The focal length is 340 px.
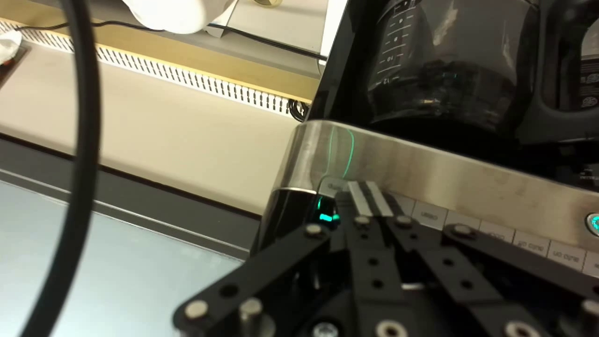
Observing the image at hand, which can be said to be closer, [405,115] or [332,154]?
[332,154]

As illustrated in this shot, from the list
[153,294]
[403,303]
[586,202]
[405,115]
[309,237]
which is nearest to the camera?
[403,303]

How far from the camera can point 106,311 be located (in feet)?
1.916

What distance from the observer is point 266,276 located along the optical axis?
0.316 ft

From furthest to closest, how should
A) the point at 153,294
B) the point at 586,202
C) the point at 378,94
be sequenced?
the point at 153,294 → the point at 378,94 → the point at 586,202

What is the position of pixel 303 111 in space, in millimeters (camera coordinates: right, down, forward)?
(8, -108, 646)

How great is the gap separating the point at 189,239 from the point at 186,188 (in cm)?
9.2

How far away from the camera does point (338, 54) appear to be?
295 mm

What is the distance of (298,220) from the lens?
0.586 ft

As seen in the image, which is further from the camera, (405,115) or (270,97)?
(270,97)

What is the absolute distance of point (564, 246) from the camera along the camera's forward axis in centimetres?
16.4

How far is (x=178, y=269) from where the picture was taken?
60.8 cm

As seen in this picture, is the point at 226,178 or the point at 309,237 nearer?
the point at 309,237

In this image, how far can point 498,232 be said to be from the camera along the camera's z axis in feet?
0.546

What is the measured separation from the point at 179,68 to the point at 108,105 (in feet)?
0.544

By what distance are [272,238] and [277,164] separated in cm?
45.9

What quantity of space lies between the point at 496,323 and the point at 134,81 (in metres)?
0.766

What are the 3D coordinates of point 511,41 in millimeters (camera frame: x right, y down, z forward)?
(148, -89, 240)

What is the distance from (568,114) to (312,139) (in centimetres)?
14.7

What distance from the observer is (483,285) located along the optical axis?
0.089 metres

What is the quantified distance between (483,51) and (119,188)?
0.592 metres

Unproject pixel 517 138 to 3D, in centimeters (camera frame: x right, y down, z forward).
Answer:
(13.4, -1.8, 21.0)

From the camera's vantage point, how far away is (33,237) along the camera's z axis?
0.619 meters
